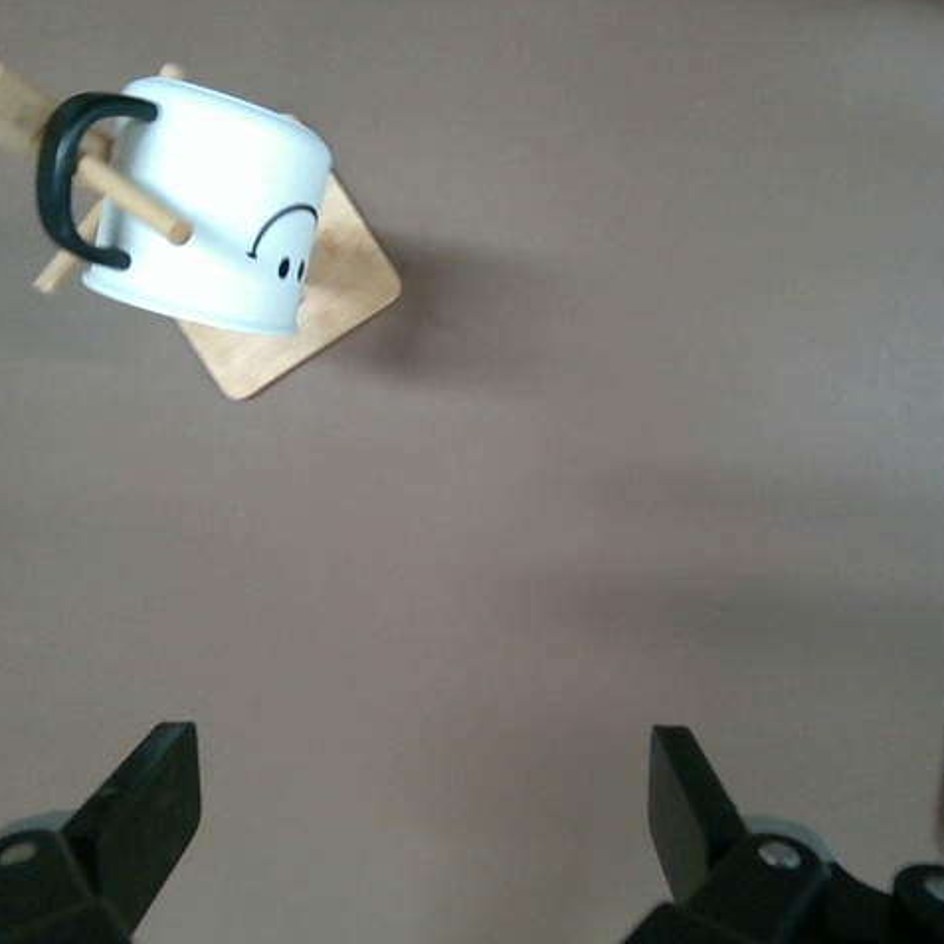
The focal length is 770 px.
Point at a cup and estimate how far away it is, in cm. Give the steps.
Location: (236, 167)
Edges: (152, 311), (199, 88)
Span in pixels = √((199 − 152)² + (311 − 88)²) = 228 px
Actual span ≈ 8.6 cm
Depth = focal length × actual span ÷ span in pixels = 770 × 8.6 ÷ 228 = 29.0 cm
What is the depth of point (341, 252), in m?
0.575
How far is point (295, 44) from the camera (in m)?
0.569
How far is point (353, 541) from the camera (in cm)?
60.5
